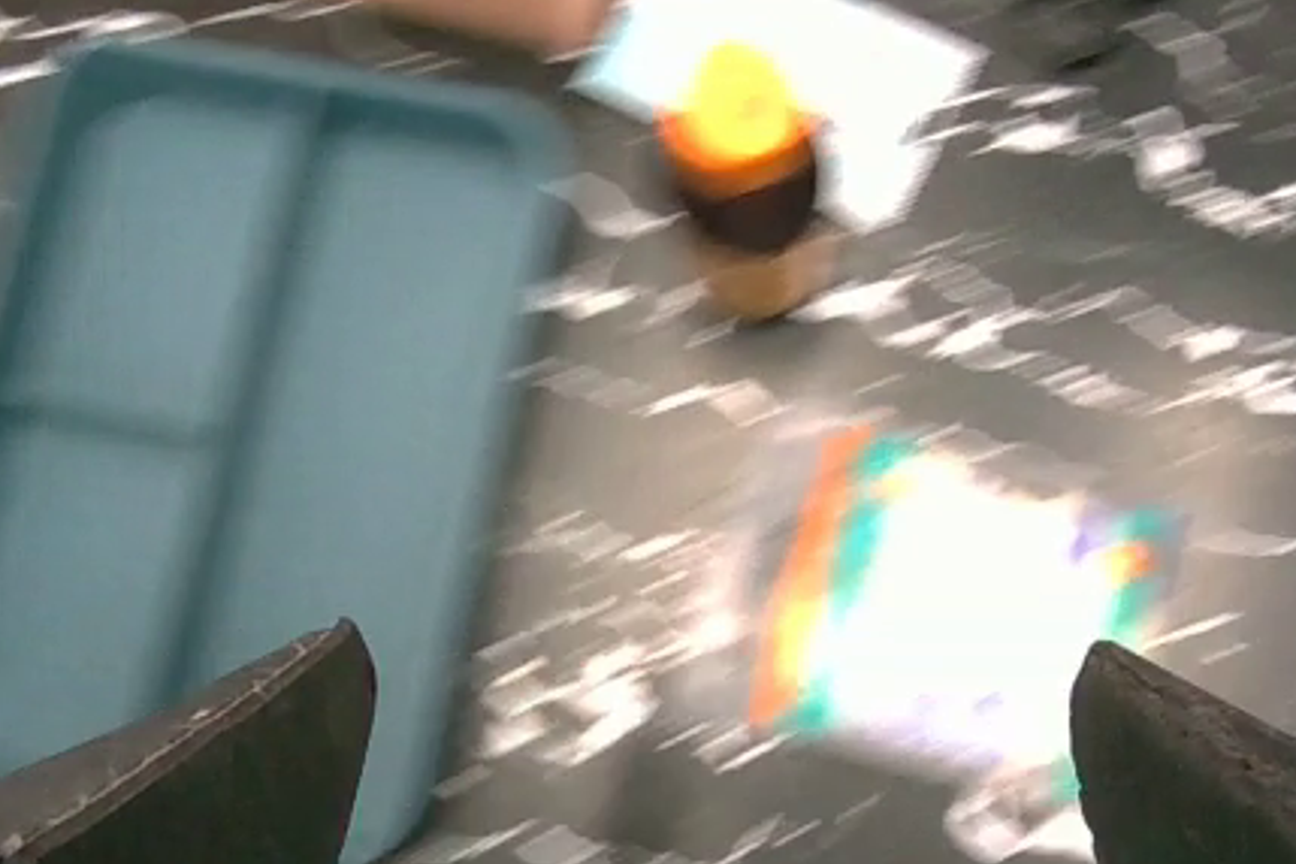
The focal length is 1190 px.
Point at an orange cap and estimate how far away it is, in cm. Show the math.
Position in the image: (738, 131)
Endpoints: (690, 175), (784, 81)
Apparent size = √((784 - 690)² + (175 - 81)²) = 133 px
Real size ≈ 2.9 cm
Distance = focal length × real size / apparent size = 1190 × 2.9 / 133 = 25.9 cm
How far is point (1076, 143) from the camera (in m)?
0.347
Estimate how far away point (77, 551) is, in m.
0.345
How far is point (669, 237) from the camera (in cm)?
35.0
